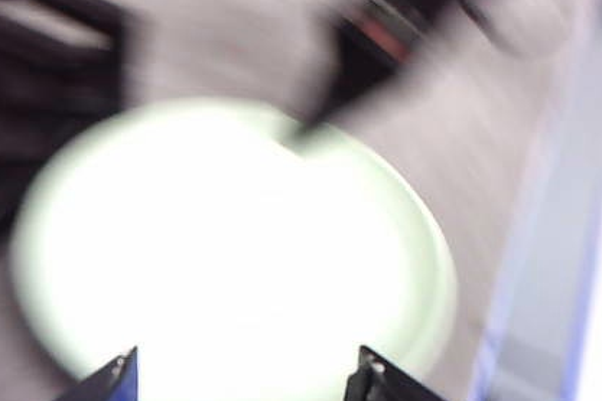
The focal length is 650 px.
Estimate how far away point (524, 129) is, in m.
0.502
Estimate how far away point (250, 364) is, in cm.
33.8
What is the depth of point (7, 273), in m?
0.355
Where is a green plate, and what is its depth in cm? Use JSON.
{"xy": [238, 267], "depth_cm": 37.4}
